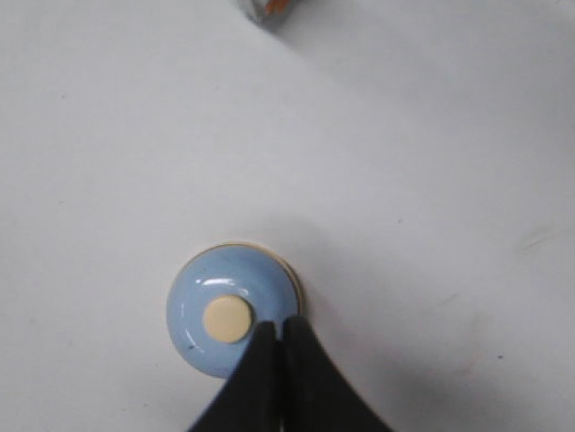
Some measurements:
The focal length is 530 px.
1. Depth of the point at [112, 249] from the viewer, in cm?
In this image, the depth of the point at [112, 249] is roughly 25.9 cm.
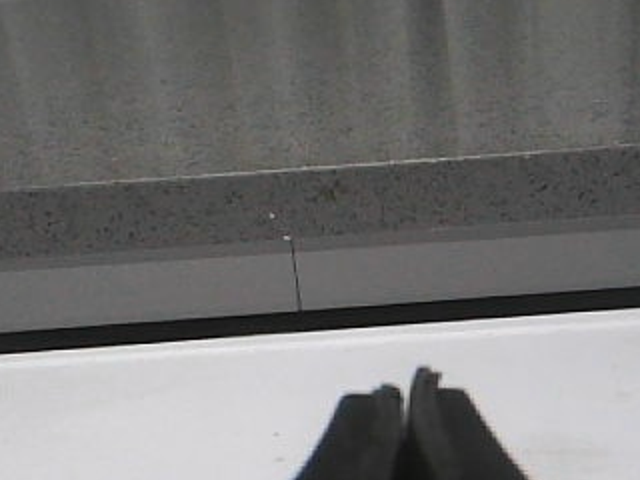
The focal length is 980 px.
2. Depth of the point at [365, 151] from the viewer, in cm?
In this image, the depth of the point at [365, 151] is roughly 52.4 cm.
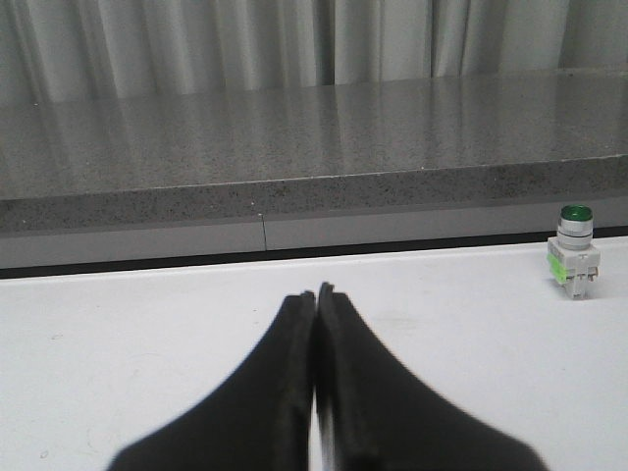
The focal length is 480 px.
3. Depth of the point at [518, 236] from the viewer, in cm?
In this image, the depth of the point at [518, 236] is roughly 54.0 cm.
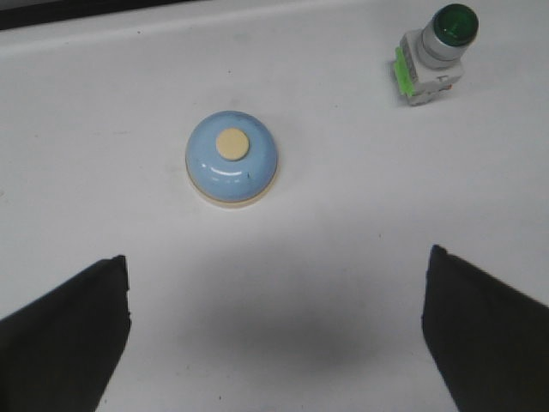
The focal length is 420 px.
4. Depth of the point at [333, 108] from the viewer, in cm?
In this image, the depth of the point at [333, 108] is roughly 31.0 cm.
